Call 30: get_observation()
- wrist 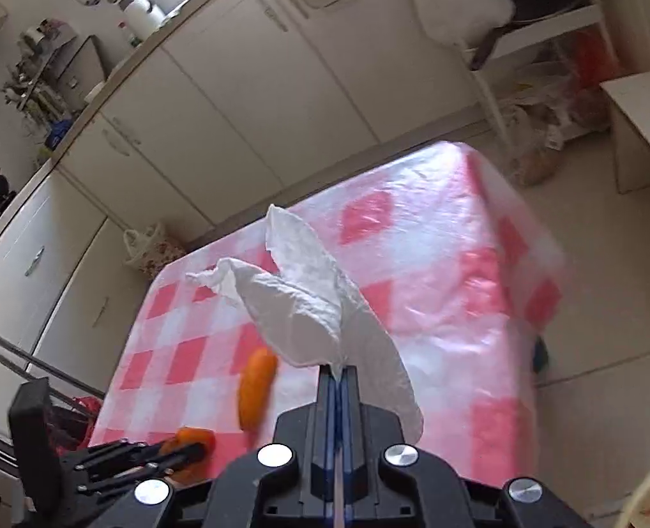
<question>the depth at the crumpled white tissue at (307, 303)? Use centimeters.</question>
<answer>13</answer>
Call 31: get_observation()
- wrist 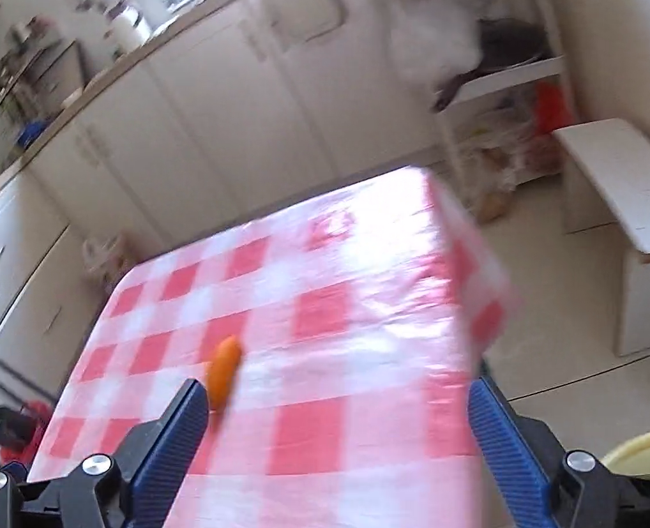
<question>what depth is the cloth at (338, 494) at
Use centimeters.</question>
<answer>20</answer>
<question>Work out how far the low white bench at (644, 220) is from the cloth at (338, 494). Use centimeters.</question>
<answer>53</answer>
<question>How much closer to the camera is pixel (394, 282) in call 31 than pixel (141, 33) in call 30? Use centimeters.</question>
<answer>98</answer>
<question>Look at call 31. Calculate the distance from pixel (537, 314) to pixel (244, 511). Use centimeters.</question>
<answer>67</answer>
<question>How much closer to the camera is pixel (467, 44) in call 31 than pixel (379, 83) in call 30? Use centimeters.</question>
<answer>31</answer>
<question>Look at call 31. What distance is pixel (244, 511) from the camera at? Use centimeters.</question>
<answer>22</answer>
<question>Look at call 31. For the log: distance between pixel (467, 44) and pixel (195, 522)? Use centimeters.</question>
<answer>91</answer>
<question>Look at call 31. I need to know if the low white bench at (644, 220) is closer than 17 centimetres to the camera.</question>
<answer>Nope.</answer>
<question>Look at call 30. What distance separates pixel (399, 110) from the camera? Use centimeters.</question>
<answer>108</answer>
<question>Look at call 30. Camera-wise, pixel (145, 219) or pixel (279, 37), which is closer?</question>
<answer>pixel (279, 37)</answer>
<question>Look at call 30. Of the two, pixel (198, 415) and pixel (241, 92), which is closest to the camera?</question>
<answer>pixel (198, 415)</answer>
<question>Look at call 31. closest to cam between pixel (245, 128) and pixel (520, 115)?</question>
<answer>pixel (520, 115)</answer>
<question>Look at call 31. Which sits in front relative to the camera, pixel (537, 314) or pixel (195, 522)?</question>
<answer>pixel (195, 522)</answer>
